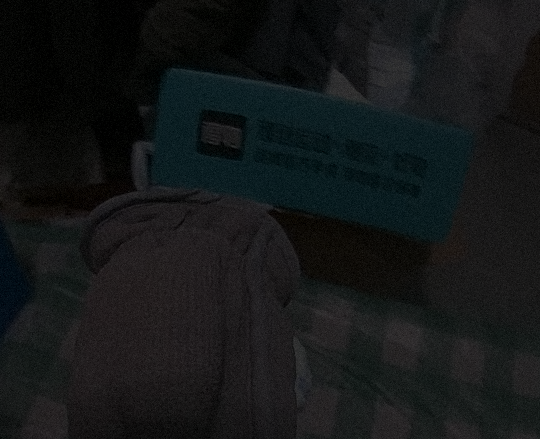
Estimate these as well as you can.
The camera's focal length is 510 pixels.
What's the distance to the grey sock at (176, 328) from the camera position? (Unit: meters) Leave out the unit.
0.131
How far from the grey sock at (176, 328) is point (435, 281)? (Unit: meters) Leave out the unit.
0.930
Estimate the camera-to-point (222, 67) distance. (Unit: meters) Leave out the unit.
0.569
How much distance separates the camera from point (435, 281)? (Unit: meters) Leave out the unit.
0.986
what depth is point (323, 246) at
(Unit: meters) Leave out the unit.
0.623
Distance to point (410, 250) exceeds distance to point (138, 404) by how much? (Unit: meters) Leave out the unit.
0.509
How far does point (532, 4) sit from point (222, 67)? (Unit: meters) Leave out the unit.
1.241
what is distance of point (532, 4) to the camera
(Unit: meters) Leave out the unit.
1.315
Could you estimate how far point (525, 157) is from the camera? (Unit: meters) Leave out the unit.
1.429
